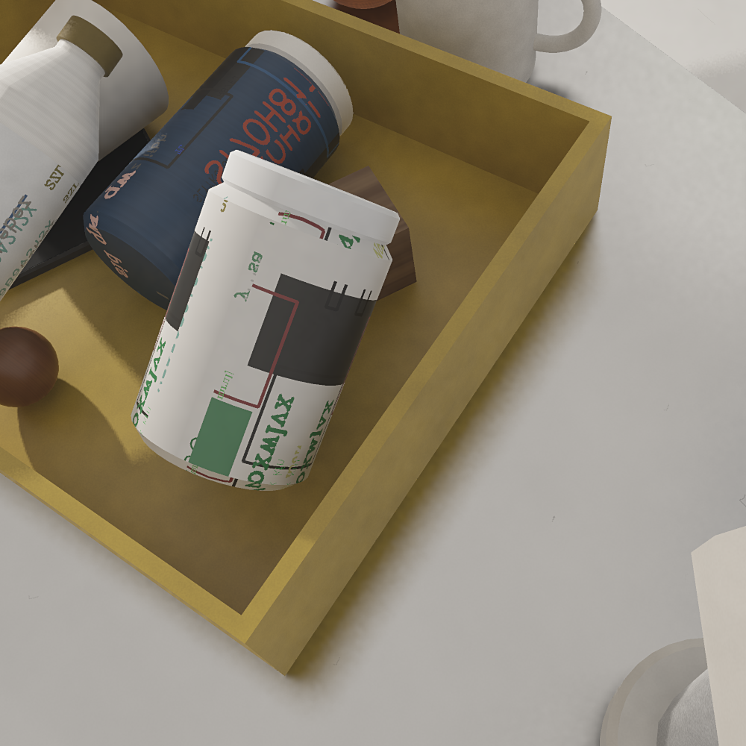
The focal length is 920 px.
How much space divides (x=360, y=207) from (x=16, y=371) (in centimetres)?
21.0

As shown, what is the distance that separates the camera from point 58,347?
0.516 metres

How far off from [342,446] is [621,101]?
0.272 metres

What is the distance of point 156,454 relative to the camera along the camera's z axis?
1.566 feet

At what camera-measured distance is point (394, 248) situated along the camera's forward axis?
0.471m

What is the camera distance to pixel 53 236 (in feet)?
1.778

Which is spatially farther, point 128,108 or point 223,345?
point 128,108

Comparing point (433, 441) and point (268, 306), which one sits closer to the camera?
point (268, 306)

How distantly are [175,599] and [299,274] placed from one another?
0.178 m

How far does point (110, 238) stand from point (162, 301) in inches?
2.00

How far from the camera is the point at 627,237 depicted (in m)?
0.507

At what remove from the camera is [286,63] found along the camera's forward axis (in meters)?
0.488

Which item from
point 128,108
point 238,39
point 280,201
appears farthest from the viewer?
point 238,39

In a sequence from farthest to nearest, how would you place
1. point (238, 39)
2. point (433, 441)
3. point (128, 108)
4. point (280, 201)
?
point (238, 39) > point (128, 108) > point (433, 441) > point (280, 201)

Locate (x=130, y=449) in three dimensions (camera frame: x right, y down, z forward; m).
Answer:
(-0.126, 0.040, 0.481)

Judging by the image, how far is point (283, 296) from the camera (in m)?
0.372

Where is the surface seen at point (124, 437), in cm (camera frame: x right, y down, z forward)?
(-13.0, 3.4, 48.4)

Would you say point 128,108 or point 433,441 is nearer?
point 433,441

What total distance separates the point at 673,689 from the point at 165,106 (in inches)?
16.48

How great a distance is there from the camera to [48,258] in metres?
0.535

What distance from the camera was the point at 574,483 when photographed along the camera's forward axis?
0.446m

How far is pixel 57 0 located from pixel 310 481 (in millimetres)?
311

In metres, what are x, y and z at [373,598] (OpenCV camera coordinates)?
(0.000, 0.106, 0.432)
